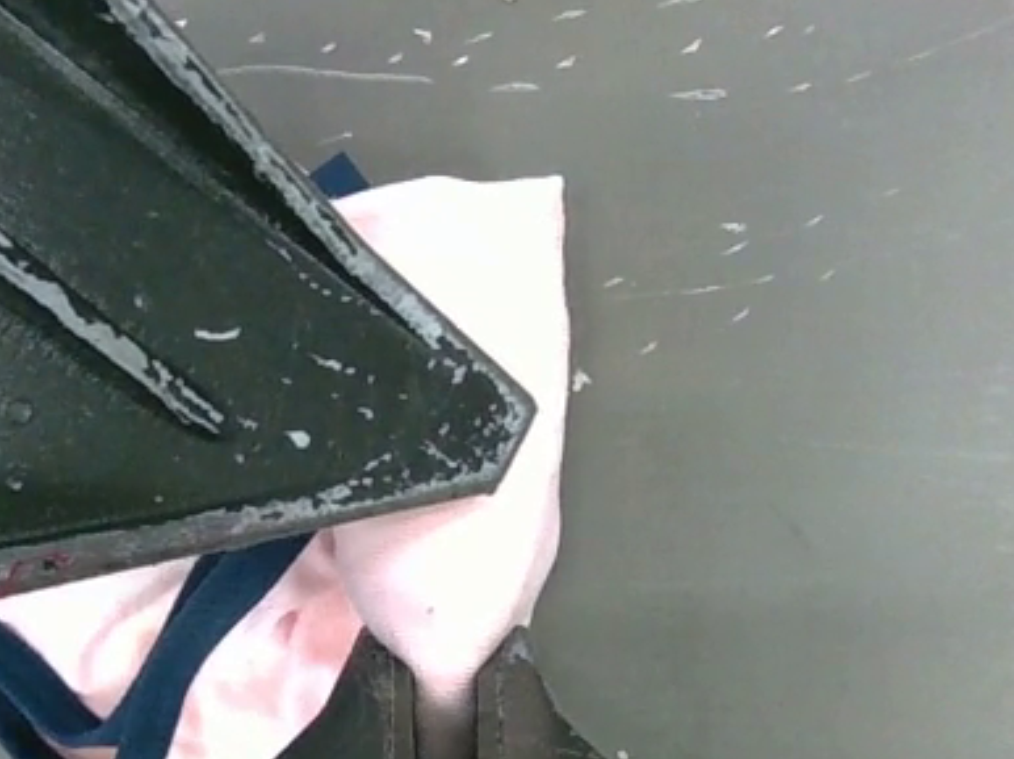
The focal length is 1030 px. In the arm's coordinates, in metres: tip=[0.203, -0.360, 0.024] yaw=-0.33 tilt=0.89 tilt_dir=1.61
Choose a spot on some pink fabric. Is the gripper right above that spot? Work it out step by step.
Pink fabric: at (445, 576)
Where the gripper would land: (479, 641)
Offset right in the image ≈ 0.010 m (as if seen from straight overhead; perspective puts the point's pixel left of the landing spot)
Offset up in the image ≈ 0.014 m
Image right, in the arm's axes = (cos(yaw), sin(yaw)) = (cos(-0.33), sin(-0.33)) = (0.946, -0.324)
Image up, in the arm's axes = (-sin(yaw), cos(yaw)) = (0.324, 0.946)
Move = offset right × image right + offset up × image up = 0.010 × (0.946, -0.324) + 0.014 × (0.324, 0.946) = (0.014, 0.010) m
New position = tip + move = (0.203, -0.360) + (0.014, 0.010) = (0.217, -0.350) m
Distance to move = √(0.014² + 0.010²) = 0.017 m
Lined up (within 0.02 m)? 0.017 < 0.02, so yes
